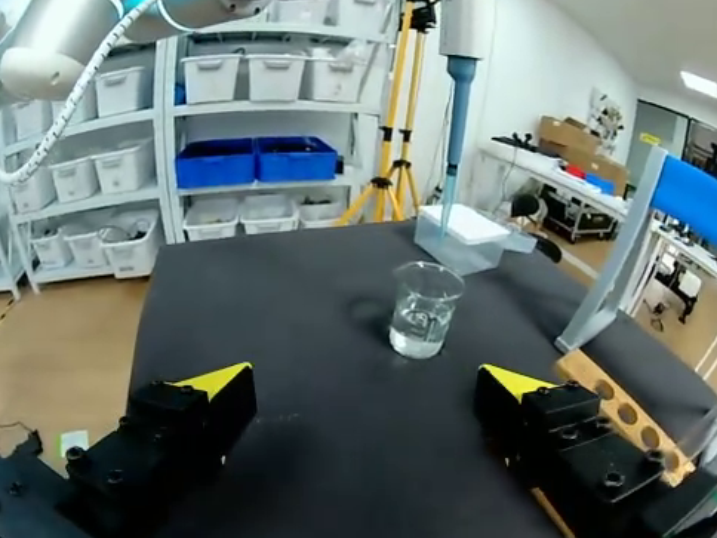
The z-distance from the camera to the spot at pixel (384, 276) is 0.44 m.
The Euclidean distance from the spot at pixel (323, 266) to the spot at pixel (384, 276) measures 0.09 m.
In the depth comparison of the spot at pixel (323, 266) and the spot at pixel (283, 466), the closer one is the spot at pixel (283, 466).
The distance between the lens and the spot at pixel (339, 498) is 0.18 m.
distance from the spot at pixel (339, 498) to the spot at pixel (283, 466) is roughly 0.05 m
Measured in 3D, the distance from the spot at pixel (348, 120) to the spot at pixel (332, 498) is 2.22 m.
Seen from the camera, of the spot at pixel (348, 120) and the spot at pixel (122, 270) the further one is the spot at pixel (348, 120).
From the viewpoint of this photo, the spot at pixel (332, 498) is 0.18 m away.
